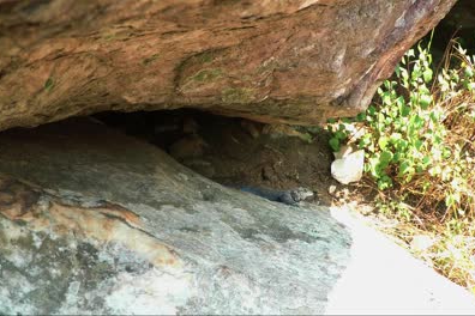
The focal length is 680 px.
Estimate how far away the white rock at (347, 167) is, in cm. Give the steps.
Opposite edges: (347, 154), (347, 184)
Real size: about 16.3 cm
Apparent size = 184 - 154 = 30 px
Depth = focal length * real size / apparent size = 680 * 16.3 / 30 = 369.5 cm
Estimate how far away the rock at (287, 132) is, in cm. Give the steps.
Opposite edges: (262, 130), (312, 137)
Real size: about 27.6 cm
Apparent size = sqrt((312 - 262)^2 + (137 - 130)^2) = 50 px
Depth = focal length * real size / apparent size = 680 * 27.6 / 50 = 375.4 cm
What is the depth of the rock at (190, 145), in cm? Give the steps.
Opposite edges: (169, 153), (206, 142)
Real size: about 19.5 cm
Apparent size = sqrt((206 - 169)^2 + (153 - 142)^2) = 39 px
Depth = focal length * real size / apparent size = 680 * 19.5 / 39 = 340.0 cm
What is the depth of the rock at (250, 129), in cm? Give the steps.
Opposite edges: (242, 120), (258, 136)
Real size: about 12.9 cm
Apparent size = sqrt((258 - 242)^2 + (136 - 120)^2) = 23 px
Depth = focal length * real size / apparent size = 680 * 12.9 / 23 = 381.4 cm
